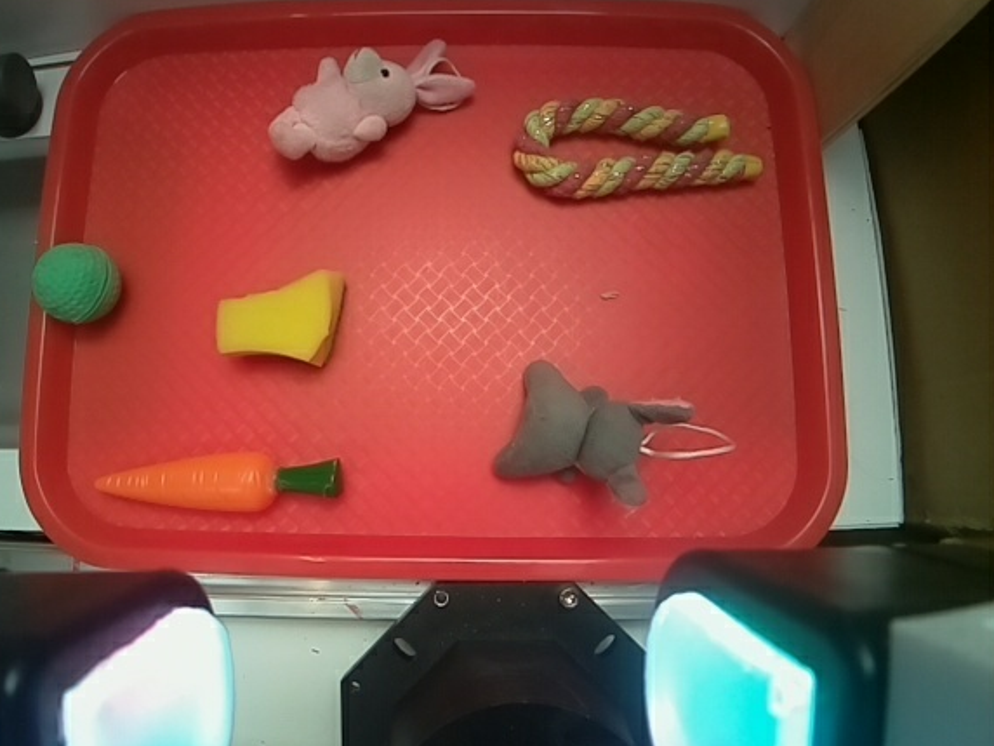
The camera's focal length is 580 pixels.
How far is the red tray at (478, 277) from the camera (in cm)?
30.4
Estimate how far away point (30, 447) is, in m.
0.298
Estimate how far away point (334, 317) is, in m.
0.281
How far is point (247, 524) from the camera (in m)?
0.300
